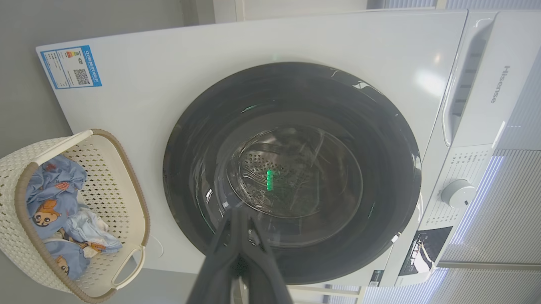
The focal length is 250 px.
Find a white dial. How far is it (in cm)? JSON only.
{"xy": [457, 192], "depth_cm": 43.0}
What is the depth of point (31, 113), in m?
0.43
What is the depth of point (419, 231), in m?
0.50
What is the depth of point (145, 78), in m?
0.42
